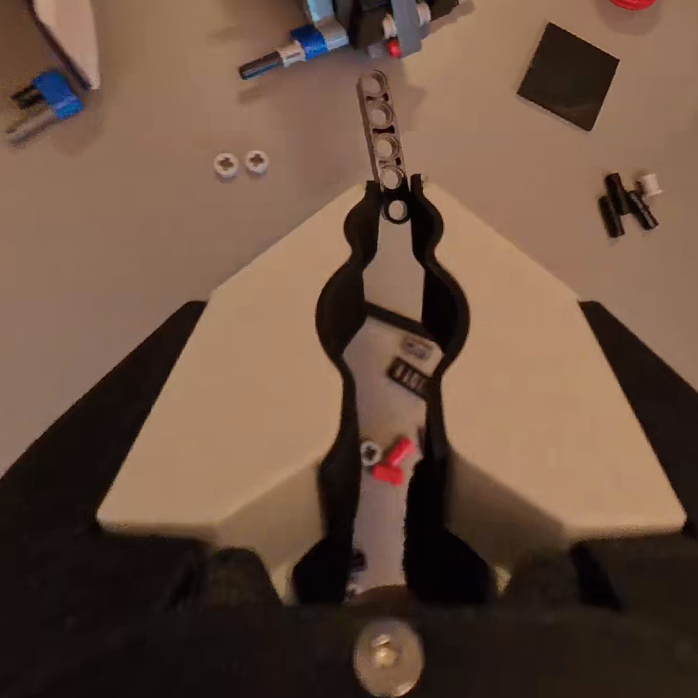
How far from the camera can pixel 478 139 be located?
0.674 feet

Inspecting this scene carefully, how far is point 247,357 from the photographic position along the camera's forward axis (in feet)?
0.28

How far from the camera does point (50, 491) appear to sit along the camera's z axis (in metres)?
0.07

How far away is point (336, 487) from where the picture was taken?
7.6cm

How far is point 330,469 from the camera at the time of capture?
0.242ft

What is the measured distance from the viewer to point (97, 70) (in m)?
0.17

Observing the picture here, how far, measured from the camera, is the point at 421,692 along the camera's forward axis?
53 millimetres
